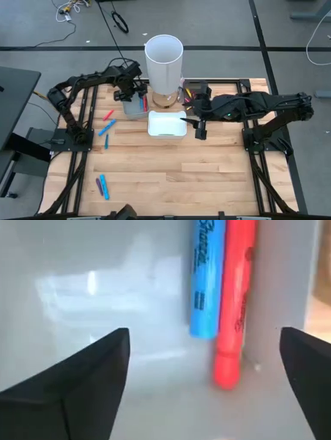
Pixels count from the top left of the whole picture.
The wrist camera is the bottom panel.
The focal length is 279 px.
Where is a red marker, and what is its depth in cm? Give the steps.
Pixel: (236, 287)
Edge pixels: (221, 296), (246, 298)
Span in pixels = √((246 - 221)² + (298 - 296)²) = 25 px
Physical span ≈ 1.5 cm
Distance = focal length · physical span / span in pixels = 279 · 1.5 / 25 = 16.7 cm
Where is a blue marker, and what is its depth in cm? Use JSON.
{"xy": [208, 231], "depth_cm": 14.7}
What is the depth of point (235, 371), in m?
0.18
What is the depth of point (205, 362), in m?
0.20
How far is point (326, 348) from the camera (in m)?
0.09
